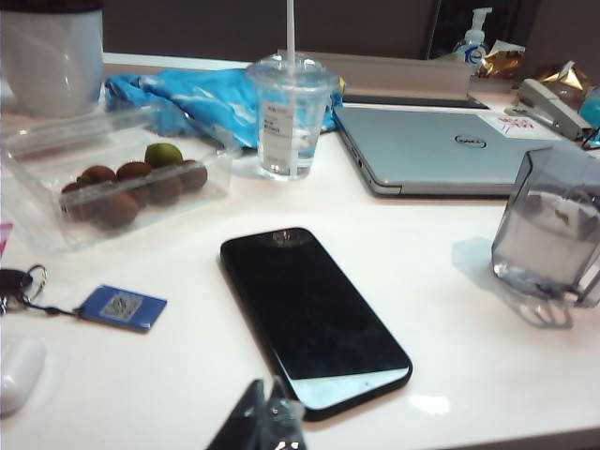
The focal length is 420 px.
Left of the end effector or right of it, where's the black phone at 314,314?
Right.
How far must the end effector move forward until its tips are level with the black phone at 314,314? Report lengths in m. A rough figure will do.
0.16m.
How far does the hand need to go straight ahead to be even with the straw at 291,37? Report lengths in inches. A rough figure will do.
16in.
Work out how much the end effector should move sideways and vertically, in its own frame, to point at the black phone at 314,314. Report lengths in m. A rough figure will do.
Right by 0.01m, then down by 0.11m.
